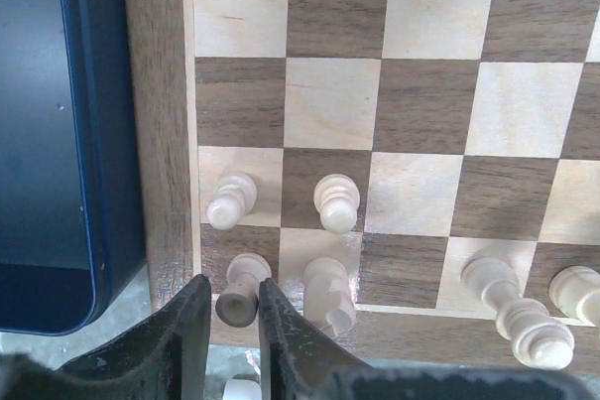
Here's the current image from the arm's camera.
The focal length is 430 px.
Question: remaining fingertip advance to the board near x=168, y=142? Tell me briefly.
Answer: 4.3 cm in the pointing direction.

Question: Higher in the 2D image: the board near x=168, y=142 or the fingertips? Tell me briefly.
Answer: In the 2D image, the board near x=168, y=142 appears higher than the fingertips.

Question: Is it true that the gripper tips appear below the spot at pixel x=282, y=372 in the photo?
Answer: No.

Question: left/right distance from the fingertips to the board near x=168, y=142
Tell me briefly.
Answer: Around 2.5 cm left.

